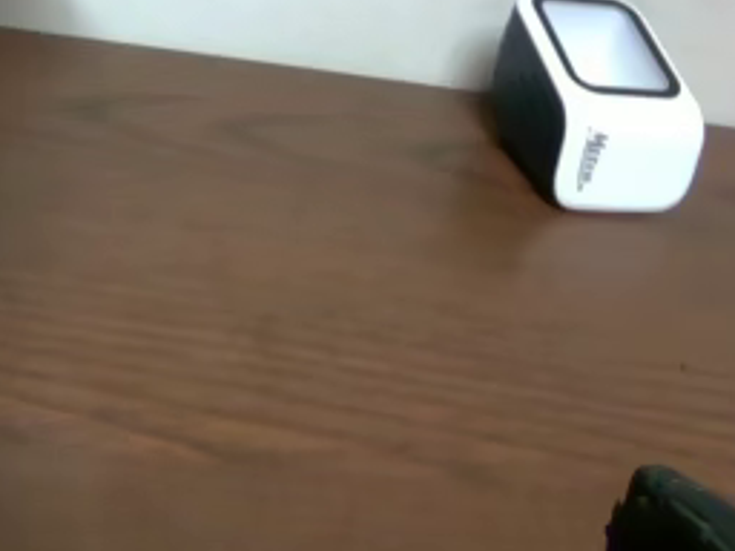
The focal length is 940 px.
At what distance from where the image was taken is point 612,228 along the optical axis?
1.758ft

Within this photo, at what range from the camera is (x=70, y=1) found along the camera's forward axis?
56.2 centimetres

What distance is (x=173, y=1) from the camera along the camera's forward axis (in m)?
0.574

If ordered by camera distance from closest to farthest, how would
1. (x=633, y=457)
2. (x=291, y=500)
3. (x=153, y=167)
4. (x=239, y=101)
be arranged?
1. (x=291, y=500)
2. (x=633, y=457)
3. (x=153, y=167)
4. (x=239, y=101)

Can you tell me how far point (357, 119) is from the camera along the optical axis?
22.45 inches

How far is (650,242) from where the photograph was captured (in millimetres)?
531

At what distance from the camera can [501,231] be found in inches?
19.80

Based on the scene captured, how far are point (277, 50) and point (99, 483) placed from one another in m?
0.374

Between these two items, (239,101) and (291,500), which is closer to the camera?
(291,500)

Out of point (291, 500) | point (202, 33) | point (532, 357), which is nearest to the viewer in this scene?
point (291, 500)

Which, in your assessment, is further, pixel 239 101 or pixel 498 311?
pixel 239 101

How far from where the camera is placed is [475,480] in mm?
351

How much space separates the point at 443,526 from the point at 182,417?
0.320 feet

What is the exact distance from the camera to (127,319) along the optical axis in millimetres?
371

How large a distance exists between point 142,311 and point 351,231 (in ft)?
0.420

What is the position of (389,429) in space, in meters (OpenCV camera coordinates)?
(0.006, 0.057, 0.361)

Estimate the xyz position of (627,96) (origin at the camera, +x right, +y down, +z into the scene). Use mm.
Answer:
(137, -97, 518)

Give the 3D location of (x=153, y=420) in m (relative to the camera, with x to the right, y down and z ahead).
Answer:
(-0.077, 0.052, 0.333)

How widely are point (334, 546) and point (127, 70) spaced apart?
0.350m

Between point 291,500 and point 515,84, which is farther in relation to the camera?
point 515,84

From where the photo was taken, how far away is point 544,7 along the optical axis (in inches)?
21.77

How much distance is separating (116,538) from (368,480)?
92 millimetres

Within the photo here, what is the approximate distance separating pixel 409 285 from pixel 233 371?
0.108m
